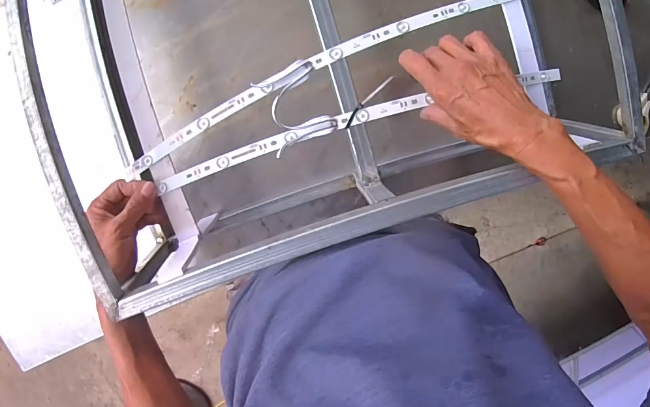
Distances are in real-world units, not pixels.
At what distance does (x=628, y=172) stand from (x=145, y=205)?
1.721 meters

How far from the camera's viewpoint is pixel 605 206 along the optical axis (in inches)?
11.27

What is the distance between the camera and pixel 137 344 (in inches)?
15.18

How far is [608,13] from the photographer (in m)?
0.314

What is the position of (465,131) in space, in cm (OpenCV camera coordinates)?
(12.6, -7.0, 35.1)

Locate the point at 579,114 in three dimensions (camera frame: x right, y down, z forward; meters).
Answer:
(0.371, -0.151, 0.506)

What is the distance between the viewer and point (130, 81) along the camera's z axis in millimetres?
398

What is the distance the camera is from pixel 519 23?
16.01 inches

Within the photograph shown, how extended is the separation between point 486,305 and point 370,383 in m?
0.120

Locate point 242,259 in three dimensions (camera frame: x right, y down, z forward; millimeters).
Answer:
(-74, 49, 354)

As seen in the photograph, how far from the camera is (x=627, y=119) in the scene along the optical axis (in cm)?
34.4

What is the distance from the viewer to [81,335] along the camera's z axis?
575 mm

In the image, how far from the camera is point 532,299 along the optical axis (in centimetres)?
149.1

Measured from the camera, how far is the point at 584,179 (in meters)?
0.295
